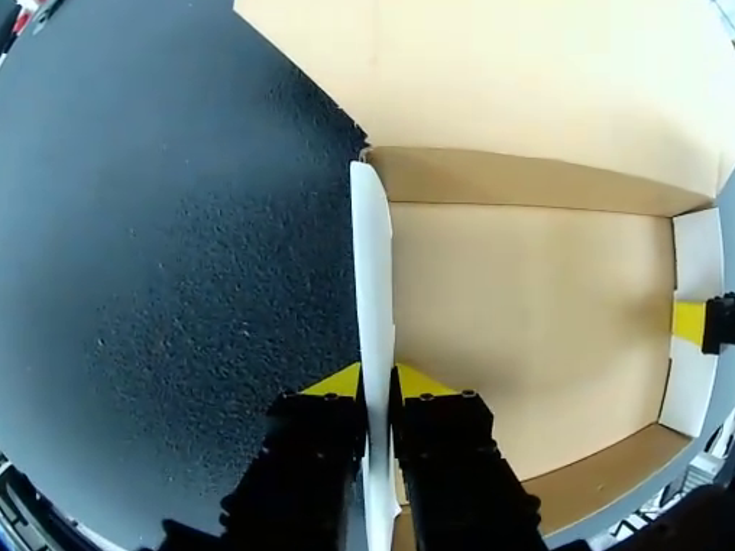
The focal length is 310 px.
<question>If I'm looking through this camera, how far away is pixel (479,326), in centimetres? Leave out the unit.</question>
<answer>11.0</answer>
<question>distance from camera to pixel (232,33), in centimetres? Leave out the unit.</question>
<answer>10.5</answer>
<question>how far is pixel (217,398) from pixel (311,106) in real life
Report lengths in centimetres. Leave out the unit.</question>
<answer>12.3</answer>
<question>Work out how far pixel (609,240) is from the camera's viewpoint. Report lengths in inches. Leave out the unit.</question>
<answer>4.4</answer>
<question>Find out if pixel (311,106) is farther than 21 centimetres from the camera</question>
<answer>no</answer>
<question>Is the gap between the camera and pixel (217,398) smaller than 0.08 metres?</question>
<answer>no</answer>
